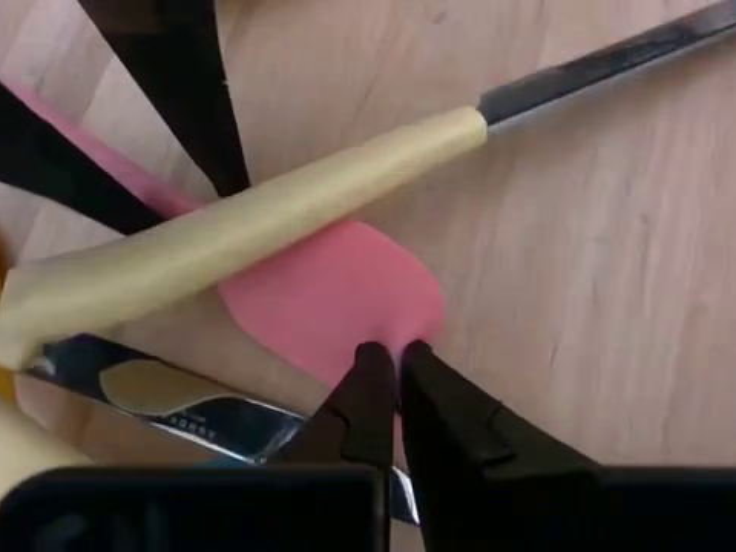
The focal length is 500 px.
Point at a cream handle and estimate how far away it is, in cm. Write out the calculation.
Location: (86, 290)
Endpoints: (232, 196), (255, 261)
Apparent size = sqrt((255 - 232)**2 + (261 - 196)**2) = 69 px
True size ~ 1.5 cm
Depth = focal length * true size / apparent size = 500 * 1.5 / 69 = 10.9 cm
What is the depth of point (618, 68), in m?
0.129
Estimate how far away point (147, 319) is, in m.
0.147
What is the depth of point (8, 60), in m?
0.197
